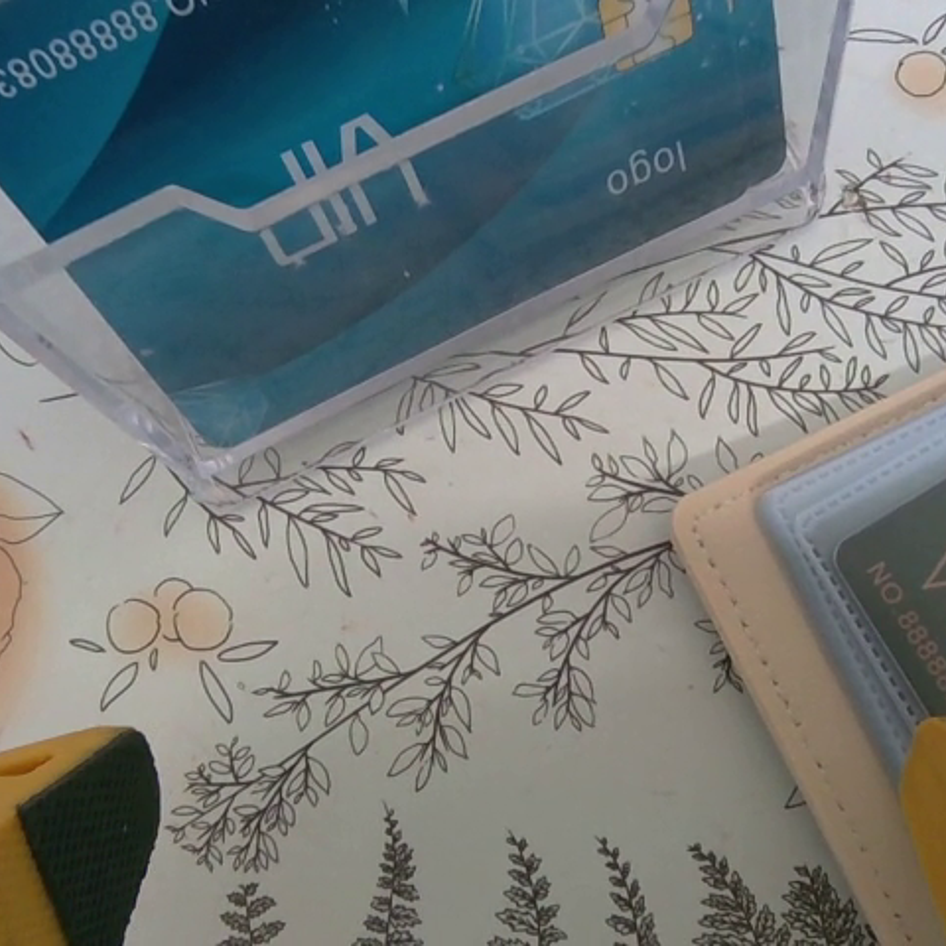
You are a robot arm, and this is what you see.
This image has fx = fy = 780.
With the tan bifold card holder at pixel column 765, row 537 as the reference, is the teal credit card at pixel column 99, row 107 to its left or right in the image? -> left
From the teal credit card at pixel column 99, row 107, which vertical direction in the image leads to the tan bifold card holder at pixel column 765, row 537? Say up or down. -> down
